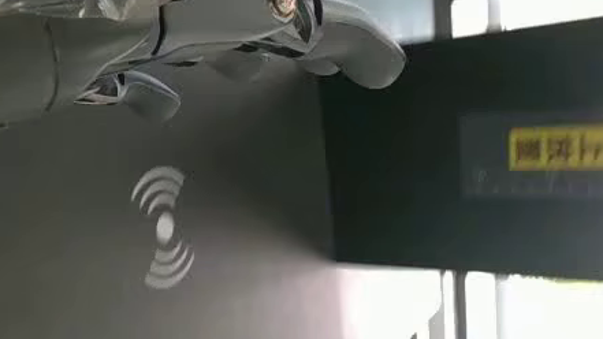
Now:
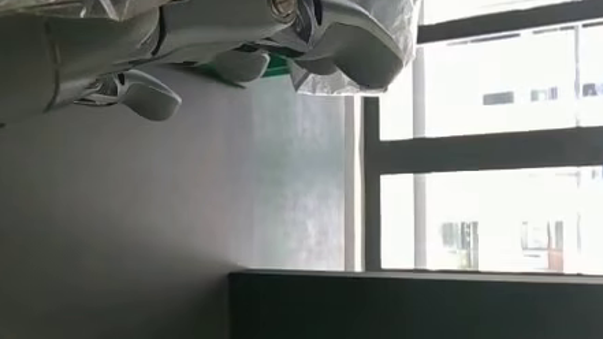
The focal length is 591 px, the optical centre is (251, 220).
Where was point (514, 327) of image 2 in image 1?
out of view
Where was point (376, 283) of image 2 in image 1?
[496, 37]
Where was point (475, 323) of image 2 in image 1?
out of view
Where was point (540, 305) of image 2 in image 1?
out of view
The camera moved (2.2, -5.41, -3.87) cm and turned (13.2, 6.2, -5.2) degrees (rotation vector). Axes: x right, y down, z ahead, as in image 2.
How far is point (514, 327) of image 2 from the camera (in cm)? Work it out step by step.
Match in image 1: out of view, so can't triangulate
Estimated depth: about 34.5 cm
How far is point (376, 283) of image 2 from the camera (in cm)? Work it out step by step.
Match in image 1: (496, 37)
Lens distortion: small
Without the rotation = (496, 37) rotated by (-13.2, -6.2, 5.2) degrees = (425, 201)
Parallax in y = 201 - 283 = -82 px
Pixels from centre = 201 - 220 = -19 px
Depth = (focal length * move down - pixels from centre * move ahead) / parallax = (591 * (-5.41) - (-19) * (-3.87)) / (-82) = (-3197.31 - 73.53) / (-82) = -3270.84 / (-82) = 39.9 cm
